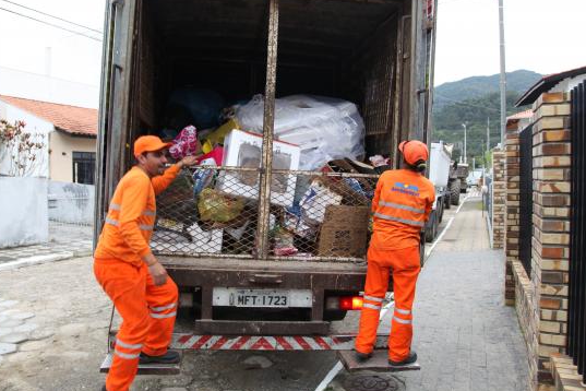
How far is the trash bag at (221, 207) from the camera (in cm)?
373.2
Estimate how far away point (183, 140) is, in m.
4.359
